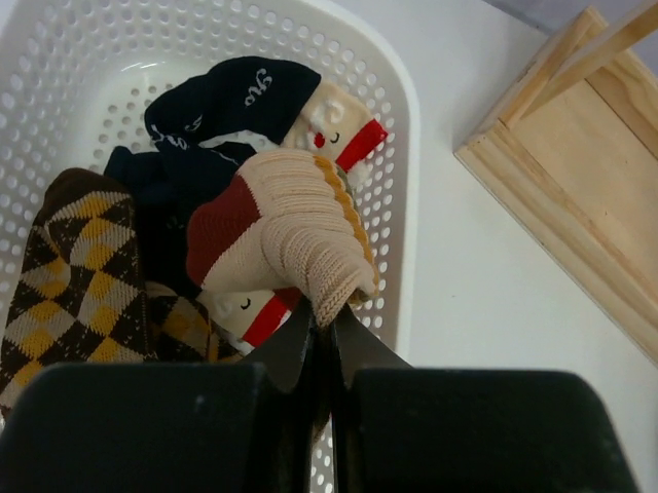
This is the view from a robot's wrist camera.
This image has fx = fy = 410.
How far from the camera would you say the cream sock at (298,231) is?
13.0 cm
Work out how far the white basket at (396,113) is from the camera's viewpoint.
27.5 cm
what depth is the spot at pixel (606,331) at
39.8 cm
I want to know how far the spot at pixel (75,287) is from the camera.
19.1 cm
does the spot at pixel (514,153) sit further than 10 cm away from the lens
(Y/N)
Y
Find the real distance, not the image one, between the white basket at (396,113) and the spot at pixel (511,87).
20.4 cm
